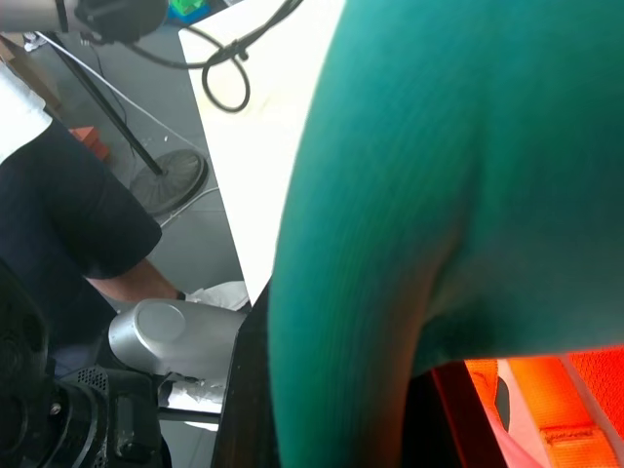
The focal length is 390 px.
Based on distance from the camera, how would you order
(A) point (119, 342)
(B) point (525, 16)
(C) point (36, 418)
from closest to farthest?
(B) point (525, 16) < (C) point (36, 418) < (A) point (119, 342)

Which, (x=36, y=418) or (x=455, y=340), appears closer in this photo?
(x=455, y=340)

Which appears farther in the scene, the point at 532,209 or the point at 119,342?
the point at 119,342

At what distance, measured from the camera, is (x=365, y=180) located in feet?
0.171

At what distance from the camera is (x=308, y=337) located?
0.178 feet

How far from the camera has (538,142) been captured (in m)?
0.054

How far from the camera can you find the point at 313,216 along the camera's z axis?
5.3 centimetres

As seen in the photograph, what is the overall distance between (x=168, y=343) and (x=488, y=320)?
1.332 ft

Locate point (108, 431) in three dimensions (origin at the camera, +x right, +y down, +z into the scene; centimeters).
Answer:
(-15.7, 15.8, 30.2)

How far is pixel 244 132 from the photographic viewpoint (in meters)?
0.397

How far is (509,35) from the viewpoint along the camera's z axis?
52mm

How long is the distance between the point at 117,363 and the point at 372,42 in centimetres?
44.0

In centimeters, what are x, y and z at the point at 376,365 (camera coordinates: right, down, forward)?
(1.0, 1.9, 5.4)

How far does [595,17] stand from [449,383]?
5.7 centimetres

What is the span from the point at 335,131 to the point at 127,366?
0.433 metres

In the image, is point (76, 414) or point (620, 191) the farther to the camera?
point (76, 414)

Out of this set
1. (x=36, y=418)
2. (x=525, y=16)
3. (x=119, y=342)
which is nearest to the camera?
(x=525, y=16)

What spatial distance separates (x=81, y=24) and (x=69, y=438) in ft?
1.065

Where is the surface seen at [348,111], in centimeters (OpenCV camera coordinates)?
(0.6, -1.7, 5.3)

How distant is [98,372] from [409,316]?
0.363 m

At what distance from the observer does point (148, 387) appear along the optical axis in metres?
0.377

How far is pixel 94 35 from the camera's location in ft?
1.060

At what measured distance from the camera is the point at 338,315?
53 millimetres
